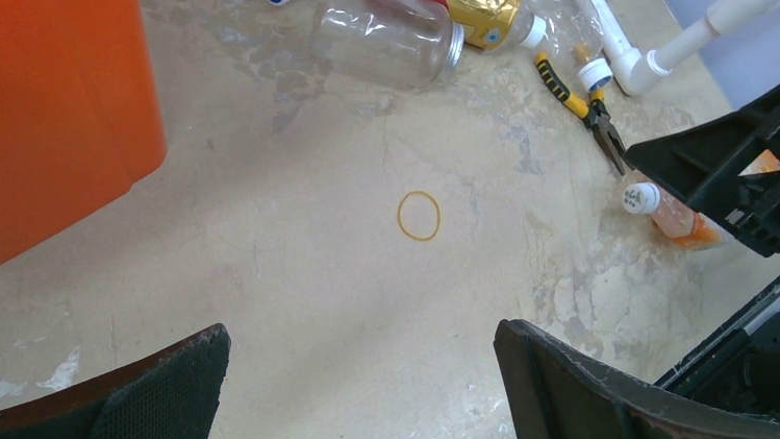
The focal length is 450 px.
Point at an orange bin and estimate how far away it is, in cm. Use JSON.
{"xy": [54, 127], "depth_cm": 22.6}
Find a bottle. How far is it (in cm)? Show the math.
Pixel: (388, 41)
Opposite edges: (311, 43), (462, 43)
Apparent span = 462 - 311 = 151 px
Actual span ≈ 13.8 cm
Depth = focal length · actual span / apparent span = 450 · 13.8 / 151 = 41.1 cm
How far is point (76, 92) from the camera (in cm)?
21.8
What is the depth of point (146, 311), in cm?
31.8
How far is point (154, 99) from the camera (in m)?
0.283
